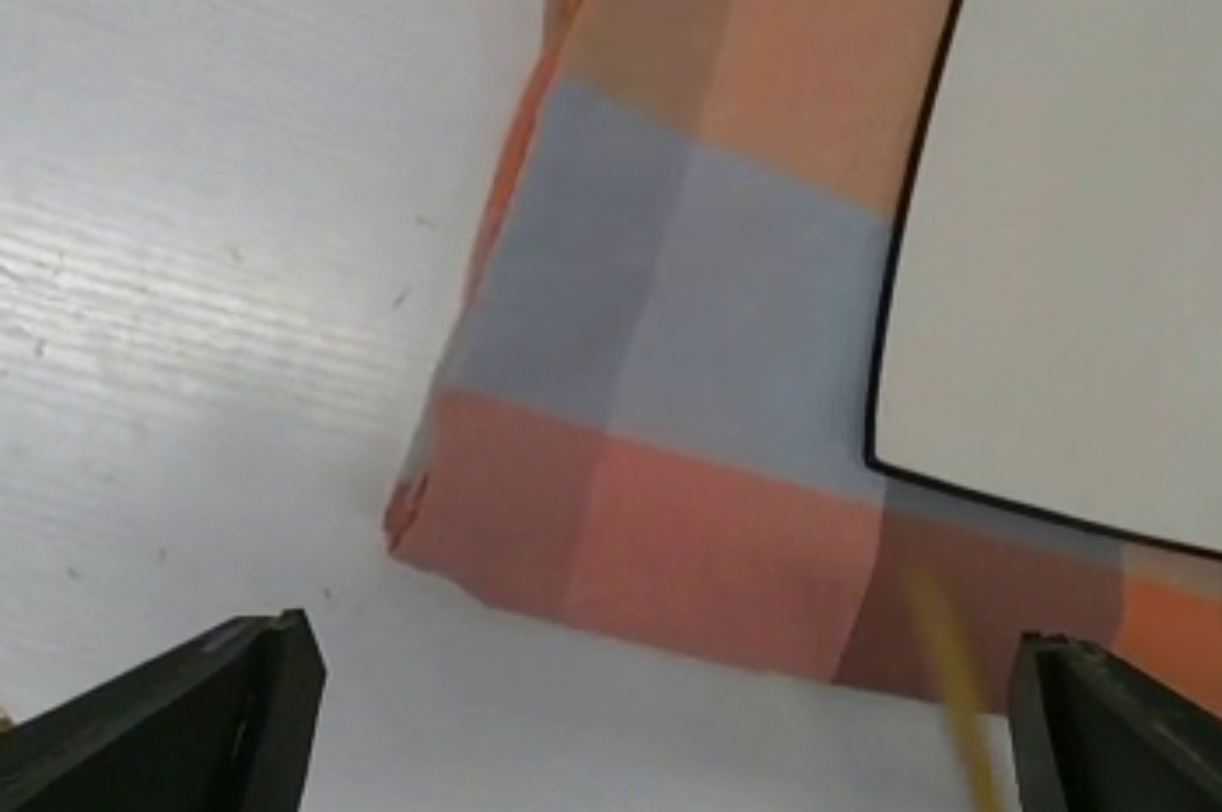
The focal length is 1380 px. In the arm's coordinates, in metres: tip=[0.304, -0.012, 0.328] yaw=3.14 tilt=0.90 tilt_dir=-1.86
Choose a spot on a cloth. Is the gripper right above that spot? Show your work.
Cloth: at (635, 463)
Going straight down, the gripper lands at: (376, 519)
Gap right in the picture ≈ 0.084 m
Gap up in the picture ≈ 0.018 m
Picture right, in the arm's axes = (cos(yaw), sin(yaw)) = (cos(3.14), sin(3.14)) = (-1.000, 0.002)
Picture up, in the arm's axes = (-sin(yaw), cos(yaw)) = (-0.002, -1.000)
Move = gap right * picture right + gap up * picture up = 0.084 * (-1.000, 0.002) + 0.018 * (-0.002, -1.000) = (-0.084, -0.018) m
Goal = tip + move = (0.304, -0.012) + (-0.084, -0.018) = (0.220, -0.030) m
Length of the move = sqrt((-0.084)^2 + (-0.018)^2) = 0.086 m
Lined up (within 0.02 m)? 0.086 >= 0.02, so no
